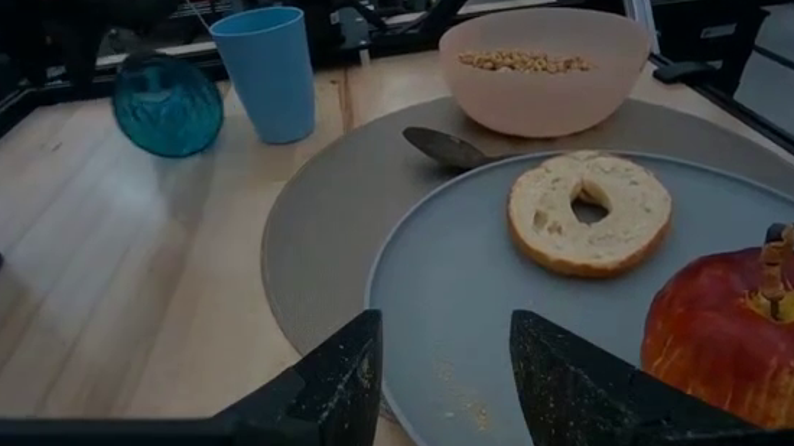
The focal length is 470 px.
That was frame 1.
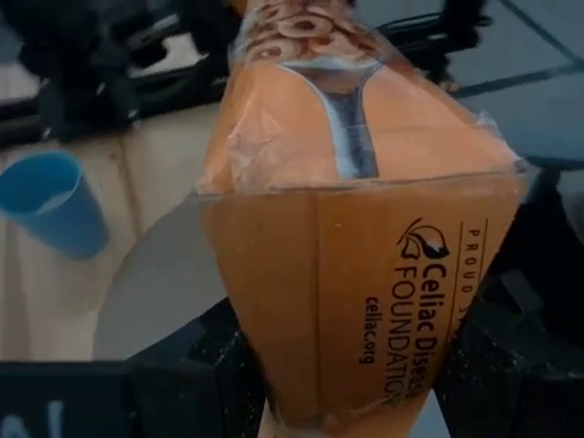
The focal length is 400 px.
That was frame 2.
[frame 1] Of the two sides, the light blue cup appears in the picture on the left.
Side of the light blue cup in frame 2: left.
